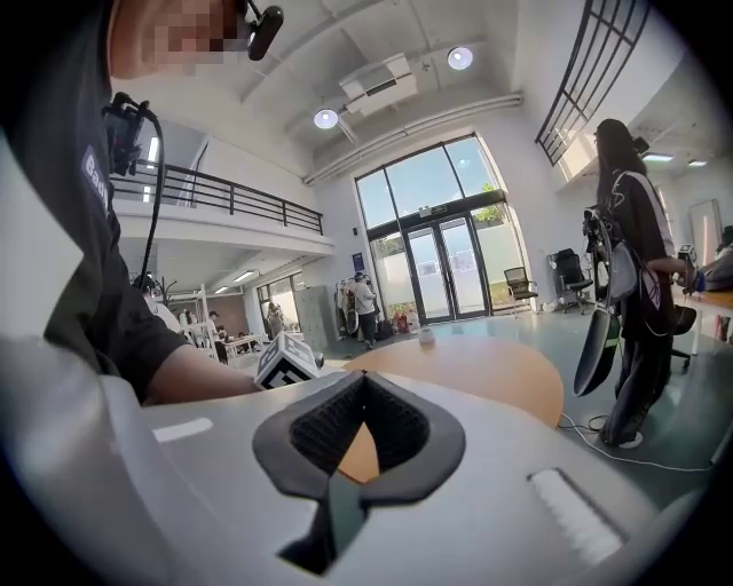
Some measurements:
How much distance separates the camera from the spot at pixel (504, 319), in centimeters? approx. 279 cm
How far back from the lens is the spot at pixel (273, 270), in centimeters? approx. 481 cm
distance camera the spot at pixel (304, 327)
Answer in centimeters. approx. 415 cm
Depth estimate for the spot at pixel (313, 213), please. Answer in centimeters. approx. 405 cm
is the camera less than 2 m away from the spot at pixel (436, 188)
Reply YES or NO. NO
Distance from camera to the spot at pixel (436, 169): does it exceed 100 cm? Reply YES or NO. YES
